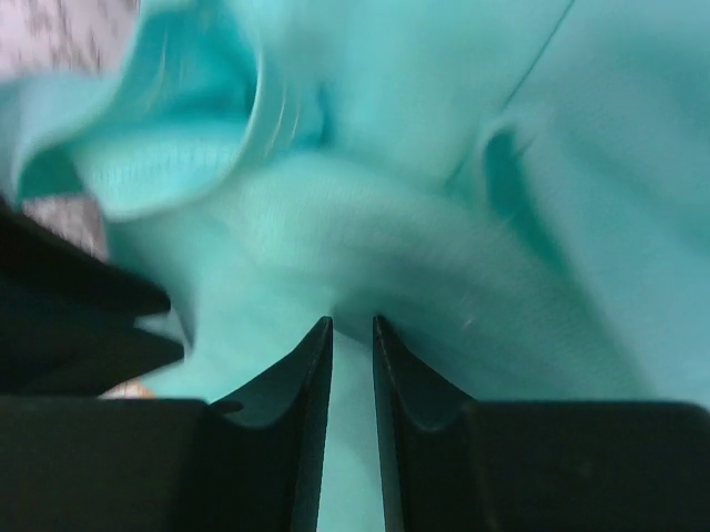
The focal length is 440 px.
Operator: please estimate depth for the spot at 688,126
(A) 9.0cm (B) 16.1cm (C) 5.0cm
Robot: (A)
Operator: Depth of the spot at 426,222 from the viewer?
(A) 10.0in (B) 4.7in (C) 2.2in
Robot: (B)
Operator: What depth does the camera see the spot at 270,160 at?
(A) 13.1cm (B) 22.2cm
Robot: (A)
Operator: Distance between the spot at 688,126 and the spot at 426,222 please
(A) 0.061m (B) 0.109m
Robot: (A)
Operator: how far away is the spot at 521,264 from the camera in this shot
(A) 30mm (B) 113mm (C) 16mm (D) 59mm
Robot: (B)
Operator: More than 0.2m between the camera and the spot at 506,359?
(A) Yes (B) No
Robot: (B)
